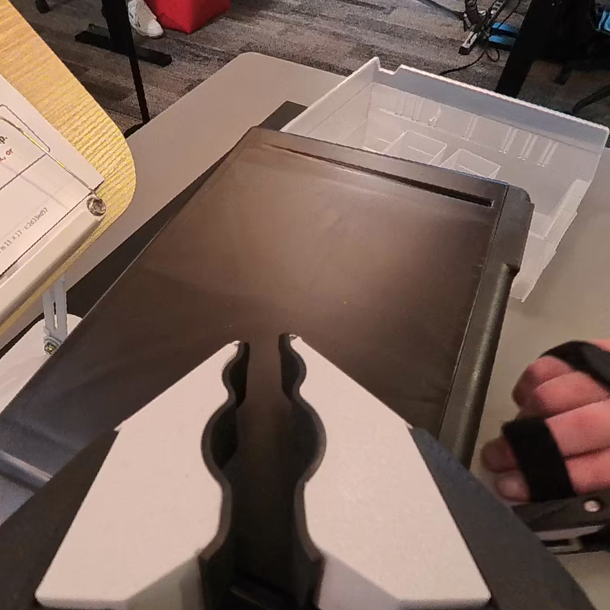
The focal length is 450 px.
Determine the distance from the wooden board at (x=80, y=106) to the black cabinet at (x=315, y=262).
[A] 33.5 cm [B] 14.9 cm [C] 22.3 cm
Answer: [C] 22.3 cm
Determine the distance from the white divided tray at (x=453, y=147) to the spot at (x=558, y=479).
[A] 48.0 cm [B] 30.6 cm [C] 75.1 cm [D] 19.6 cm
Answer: [A] 48.0 cm
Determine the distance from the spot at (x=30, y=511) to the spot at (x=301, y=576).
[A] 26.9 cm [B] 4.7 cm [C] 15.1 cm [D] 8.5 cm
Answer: [B] 4.7 cm
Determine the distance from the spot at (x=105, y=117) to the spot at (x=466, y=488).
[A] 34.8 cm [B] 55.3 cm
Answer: [A] 34.8 cm
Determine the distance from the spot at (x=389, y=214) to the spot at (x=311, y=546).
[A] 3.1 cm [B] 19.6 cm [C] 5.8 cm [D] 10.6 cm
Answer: [B] 19.6 cm
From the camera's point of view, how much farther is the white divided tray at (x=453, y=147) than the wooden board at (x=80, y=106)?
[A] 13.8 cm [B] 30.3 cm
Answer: [B] 30.3 cm
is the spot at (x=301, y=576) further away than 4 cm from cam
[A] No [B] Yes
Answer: [B] Yes
